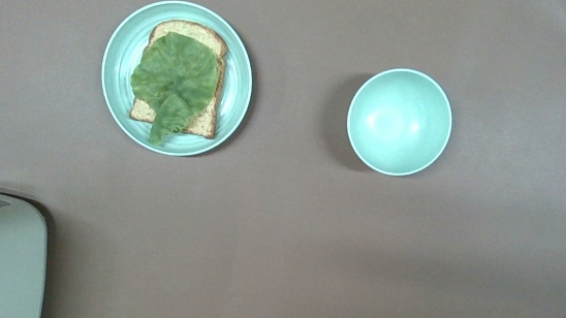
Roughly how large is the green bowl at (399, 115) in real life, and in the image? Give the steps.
Real size ~ 13.5 cm
Edges: (399, 69), (399, 175)
Size in pixels = 175 - 69 = 106 px
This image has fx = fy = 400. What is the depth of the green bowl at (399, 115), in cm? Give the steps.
Distance = focal length * real size / size in pixels = 400 * 13.5 / 106 = 50.9 cm
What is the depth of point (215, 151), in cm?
57.0
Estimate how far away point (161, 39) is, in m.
0.520
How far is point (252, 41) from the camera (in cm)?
54.7
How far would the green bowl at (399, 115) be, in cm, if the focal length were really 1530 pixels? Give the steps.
Distance = focal length * real size / size in pixels = 1530 * 13.5 / 106 = 194.9 cm
